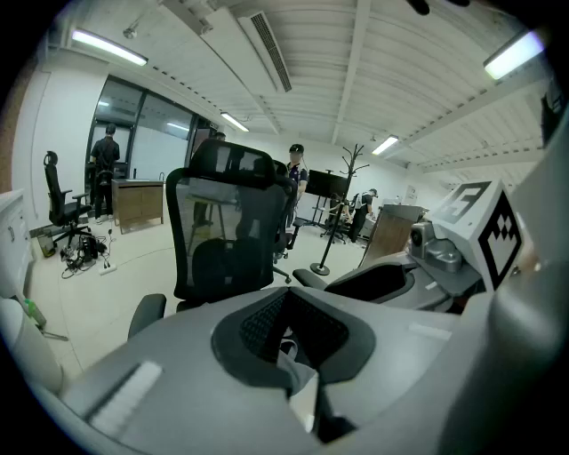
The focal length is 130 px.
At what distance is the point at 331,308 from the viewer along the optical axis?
66 millimetres

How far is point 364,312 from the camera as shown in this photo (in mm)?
58

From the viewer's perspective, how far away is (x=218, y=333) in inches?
1.79

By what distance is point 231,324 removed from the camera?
0.174 ft

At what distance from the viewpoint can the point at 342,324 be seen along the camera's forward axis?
0.175 ft

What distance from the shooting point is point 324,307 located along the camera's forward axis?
0.069m

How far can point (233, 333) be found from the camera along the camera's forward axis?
0.048 m
